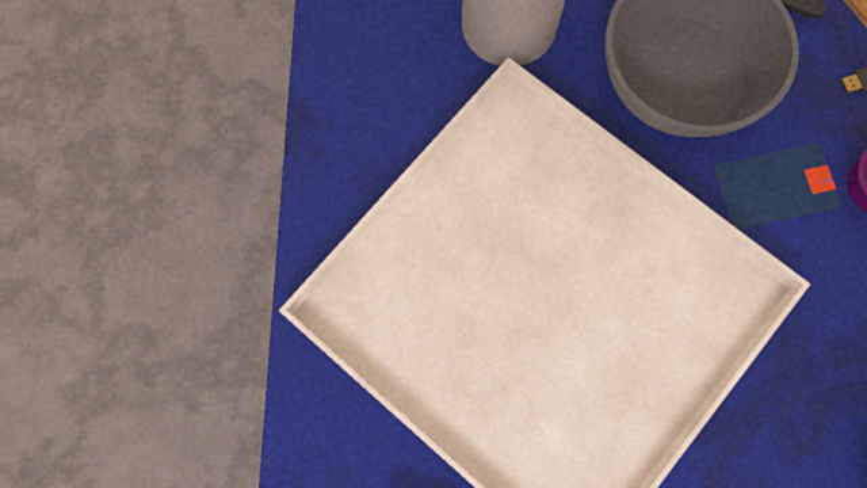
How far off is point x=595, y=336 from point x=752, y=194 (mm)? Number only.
167
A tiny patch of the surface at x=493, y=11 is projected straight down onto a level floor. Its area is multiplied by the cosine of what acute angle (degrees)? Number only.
90
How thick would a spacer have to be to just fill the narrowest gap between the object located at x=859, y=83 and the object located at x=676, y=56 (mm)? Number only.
67
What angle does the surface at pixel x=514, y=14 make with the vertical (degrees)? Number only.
0
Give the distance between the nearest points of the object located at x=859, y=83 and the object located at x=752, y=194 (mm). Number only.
49
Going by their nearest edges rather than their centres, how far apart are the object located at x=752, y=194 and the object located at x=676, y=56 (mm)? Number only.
26
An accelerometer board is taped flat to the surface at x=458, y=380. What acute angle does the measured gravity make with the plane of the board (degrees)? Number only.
90
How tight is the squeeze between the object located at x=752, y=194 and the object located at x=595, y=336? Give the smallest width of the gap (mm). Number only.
10
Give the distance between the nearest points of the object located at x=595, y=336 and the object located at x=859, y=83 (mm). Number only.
157
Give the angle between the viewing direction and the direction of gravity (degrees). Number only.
13
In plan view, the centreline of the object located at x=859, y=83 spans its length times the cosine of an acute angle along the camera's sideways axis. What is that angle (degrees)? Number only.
18
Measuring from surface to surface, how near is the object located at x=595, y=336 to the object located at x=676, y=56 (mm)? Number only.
22
